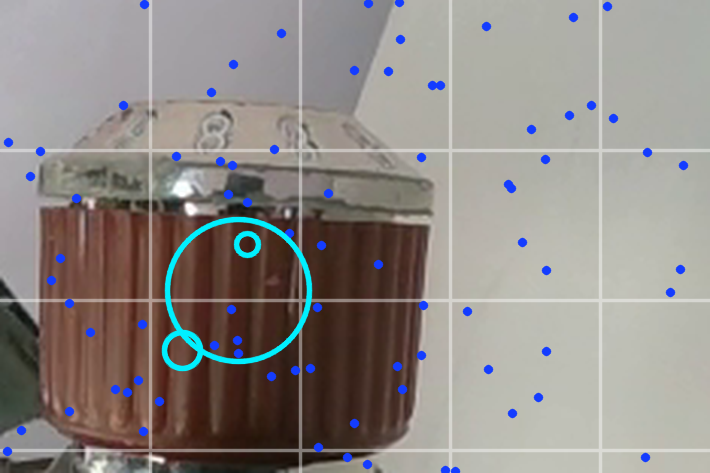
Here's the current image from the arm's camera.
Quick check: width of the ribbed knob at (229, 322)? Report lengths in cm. 3.7
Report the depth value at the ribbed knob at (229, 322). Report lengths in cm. 10.5
